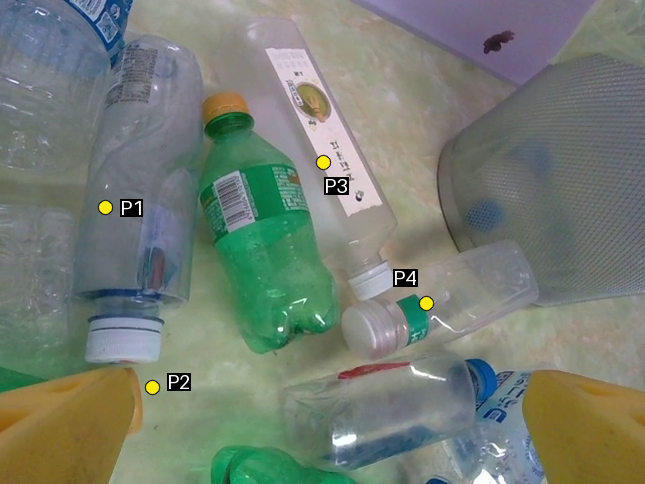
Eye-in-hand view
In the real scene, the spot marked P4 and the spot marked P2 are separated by 18.1cm, point to point.
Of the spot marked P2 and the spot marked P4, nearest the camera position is the spot marked P2.
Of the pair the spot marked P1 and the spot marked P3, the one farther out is the spot marked P3.
